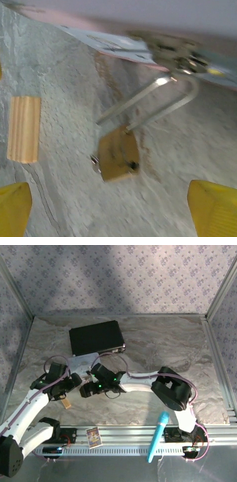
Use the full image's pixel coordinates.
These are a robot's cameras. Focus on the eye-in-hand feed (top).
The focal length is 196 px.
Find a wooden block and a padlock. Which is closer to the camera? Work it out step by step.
Wooden block: pixel (23, 127), depth ~ 17.5 cm
Padlock: pixel (118, 153), depth ~ 11.5 cm
Comparison: 11.5 < 17.5
Closer to the camera: padlock
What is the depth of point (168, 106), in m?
0.12
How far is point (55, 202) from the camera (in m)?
0.17
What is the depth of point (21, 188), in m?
0.09
